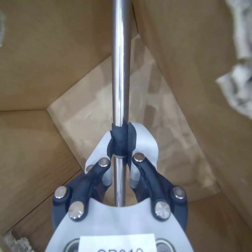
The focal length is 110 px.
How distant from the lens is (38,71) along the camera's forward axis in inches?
5.27

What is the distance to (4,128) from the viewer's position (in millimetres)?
157

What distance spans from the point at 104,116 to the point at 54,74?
98 mm

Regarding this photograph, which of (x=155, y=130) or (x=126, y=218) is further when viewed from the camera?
(x=155, y=130)

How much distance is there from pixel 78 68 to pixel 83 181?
0.534ft

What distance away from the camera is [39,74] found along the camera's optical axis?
0.455ft

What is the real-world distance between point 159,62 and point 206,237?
24.6 centimetres

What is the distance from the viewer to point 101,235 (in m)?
0.06

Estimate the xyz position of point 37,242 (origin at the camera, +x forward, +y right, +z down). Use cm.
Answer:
(12.5, -10.5, 13.9)

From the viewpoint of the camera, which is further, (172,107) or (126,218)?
(172,107)

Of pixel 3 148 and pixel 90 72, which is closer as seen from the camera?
pixel 3 148

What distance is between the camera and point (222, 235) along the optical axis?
13.6 centimetres

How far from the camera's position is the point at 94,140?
22.3 cm

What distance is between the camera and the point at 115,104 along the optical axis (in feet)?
0.38

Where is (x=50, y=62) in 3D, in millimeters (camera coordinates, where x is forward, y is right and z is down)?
(131, -91, -75)

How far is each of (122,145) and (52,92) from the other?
159mm

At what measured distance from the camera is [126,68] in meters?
0.10
